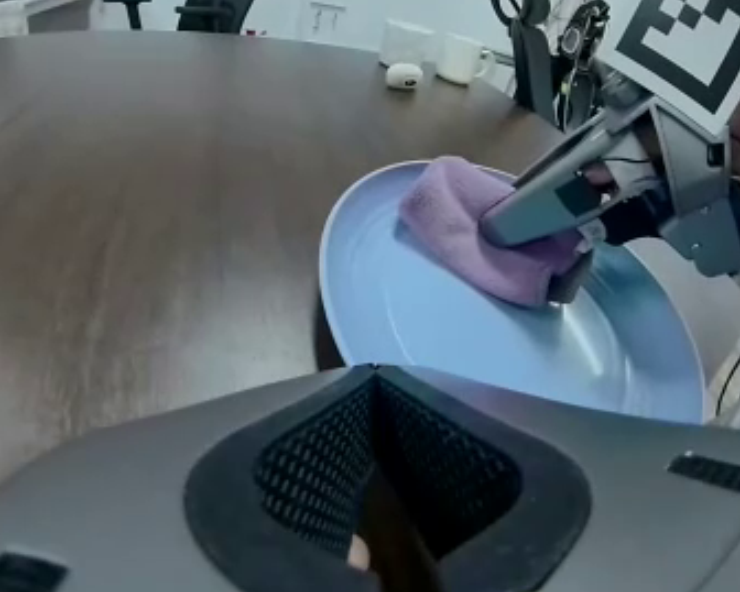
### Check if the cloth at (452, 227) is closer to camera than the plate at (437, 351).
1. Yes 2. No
2

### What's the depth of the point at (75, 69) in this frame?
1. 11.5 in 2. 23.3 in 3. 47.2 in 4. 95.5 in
1

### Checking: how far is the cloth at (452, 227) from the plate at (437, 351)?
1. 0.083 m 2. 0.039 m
1

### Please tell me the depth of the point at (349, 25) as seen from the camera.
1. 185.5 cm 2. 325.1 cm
1

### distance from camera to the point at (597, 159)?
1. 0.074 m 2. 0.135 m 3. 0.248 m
2

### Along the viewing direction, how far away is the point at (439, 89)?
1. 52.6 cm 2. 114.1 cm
1

